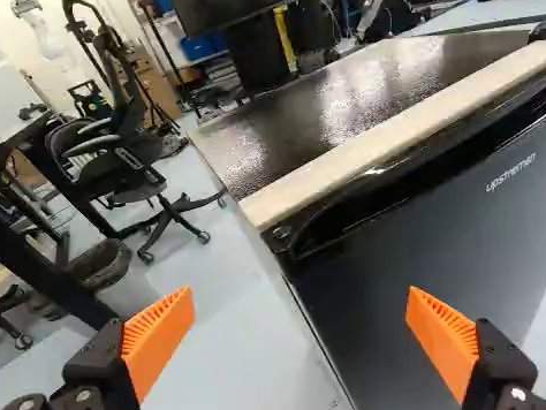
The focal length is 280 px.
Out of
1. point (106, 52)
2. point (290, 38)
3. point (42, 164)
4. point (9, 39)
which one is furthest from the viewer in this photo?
point (290, 38)

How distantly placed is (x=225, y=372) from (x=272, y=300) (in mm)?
313

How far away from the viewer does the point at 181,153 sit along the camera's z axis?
3.27m

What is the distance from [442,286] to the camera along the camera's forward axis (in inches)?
10.87

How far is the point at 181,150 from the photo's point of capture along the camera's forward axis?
340.2 centimetres

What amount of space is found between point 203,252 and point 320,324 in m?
1.41

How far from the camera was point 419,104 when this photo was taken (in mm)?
277

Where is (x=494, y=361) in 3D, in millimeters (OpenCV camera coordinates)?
(93, 65, 99)

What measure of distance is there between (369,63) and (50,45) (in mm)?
2504

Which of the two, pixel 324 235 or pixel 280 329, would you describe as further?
pixel 280 329

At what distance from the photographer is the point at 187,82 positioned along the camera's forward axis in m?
4.77

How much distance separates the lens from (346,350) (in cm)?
25.9

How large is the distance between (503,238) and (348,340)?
221mm

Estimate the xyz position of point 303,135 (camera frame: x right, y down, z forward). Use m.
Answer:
(0.036, -0.078, 0.318)

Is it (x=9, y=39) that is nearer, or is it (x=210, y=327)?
(x=210, y=327)

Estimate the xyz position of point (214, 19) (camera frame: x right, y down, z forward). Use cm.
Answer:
(-61.6, -202.3, 328.8)

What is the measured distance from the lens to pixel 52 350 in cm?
131.5

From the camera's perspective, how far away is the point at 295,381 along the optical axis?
31.76 inches

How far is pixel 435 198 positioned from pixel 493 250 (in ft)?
0.52

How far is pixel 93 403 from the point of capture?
0.10 metres

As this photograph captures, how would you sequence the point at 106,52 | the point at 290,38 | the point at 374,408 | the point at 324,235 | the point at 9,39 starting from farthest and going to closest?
the point at 290,38 > the point at 9,39 > the point at 106,52 > the point at 374,408 > the point at 324,235

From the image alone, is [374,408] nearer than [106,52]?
Yes

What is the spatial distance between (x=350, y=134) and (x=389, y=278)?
0.14m
